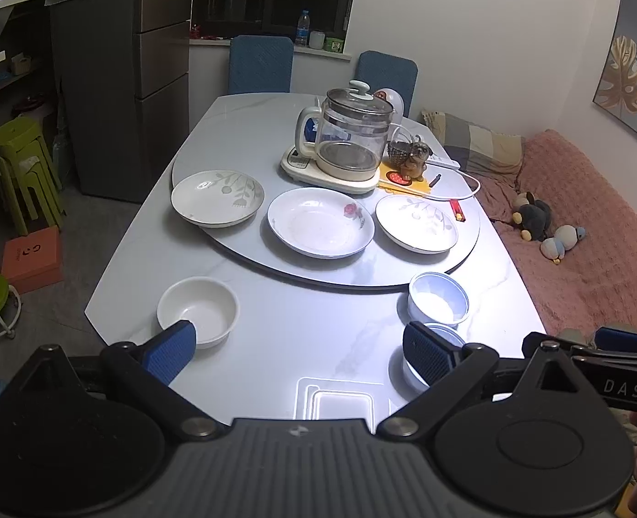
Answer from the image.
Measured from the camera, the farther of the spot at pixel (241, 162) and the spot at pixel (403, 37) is the spot at pixel (403, 37).
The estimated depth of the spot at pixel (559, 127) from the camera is 1829 millimeters.
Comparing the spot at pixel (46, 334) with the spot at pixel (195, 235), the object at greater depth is the spot at pixel (46, 334).
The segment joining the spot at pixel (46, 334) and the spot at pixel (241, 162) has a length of 1179 millimeters.
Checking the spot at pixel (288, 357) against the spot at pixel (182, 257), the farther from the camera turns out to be the spot at pixel (182, 257).
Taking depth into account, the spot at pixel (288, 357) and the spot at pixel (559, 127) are 2435 millimeters apart.
